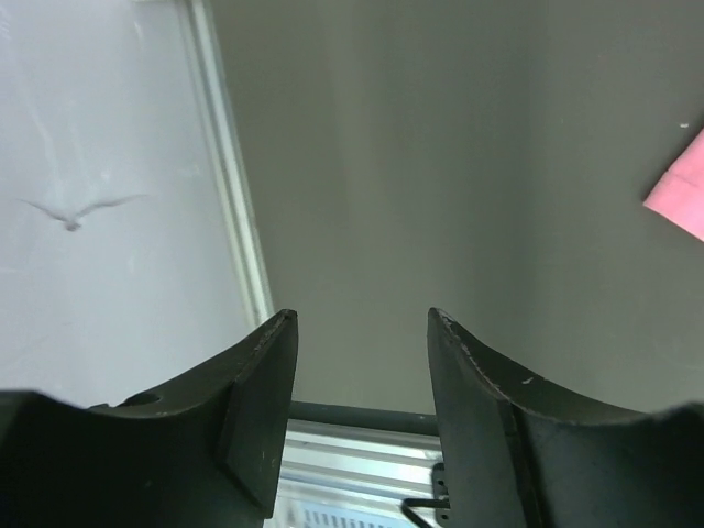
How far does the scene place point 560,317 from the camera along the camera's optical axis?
0.318 meters

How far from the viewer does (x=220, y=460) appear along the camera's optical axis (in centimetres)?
7.1

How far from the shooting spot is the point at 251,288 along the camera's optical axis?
0.453m

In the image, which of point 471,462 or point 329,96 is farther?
point 329,96

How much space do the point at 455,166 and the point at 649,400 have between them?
226mm

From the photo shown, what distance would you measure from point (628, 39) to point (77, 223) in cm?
38.7

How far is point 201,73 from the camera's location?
377mm

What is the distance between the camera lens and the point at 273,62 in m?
0.331

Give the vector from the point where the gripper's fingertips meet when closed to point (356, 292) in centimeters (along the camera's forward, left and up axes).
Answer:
(22.1, 0.2, -0.4)

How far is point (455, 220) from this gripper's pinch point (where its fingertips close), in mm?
194

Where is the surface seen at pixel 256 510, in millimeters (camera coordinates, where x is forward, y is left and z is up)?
(95, 23, -55)

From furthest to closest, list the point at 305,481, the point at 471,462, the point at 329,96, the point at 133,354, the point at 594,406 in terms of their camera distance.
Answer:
the point at 305,481 → the point at 133,354 → the point at 329,96 → the point at 471,462 → the point at 594,406

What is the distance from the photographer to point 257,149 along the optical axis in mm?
359

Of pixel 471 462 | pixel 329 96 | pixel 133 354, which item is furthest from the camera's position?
pixel 133 354

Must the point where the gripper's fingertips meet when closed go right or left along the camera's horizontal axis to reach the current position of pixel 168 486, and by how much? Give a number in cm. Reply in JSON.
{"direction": "left", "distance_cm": 2.7}

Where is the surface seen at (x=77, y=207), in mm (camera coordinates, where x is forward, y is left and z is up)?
(314, 207, 42)

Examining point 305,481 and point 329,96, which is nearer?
point 329,96

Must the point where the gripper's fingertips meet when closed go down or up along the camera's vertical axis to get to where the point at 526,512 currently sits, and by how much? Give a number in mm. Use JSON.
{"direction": "down", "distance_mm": 18}

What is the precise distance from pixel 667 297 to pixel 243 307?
15.18 inches

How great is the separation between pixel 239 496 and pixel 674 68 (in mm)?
312

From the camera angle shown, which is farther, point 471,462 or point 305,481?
point 305,481

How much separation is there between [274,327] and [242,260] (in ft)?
1.122

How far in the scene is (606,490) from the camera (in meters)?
0.045

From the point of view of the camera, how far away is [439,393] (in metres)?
0.122

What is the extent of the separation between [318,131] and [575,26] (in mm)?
186

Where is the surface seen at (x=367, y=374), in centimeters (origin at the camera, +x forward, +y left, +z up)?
(39.4, -0.9, -10.1)

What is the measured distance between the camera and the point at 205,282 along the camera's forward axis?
0.429 metres
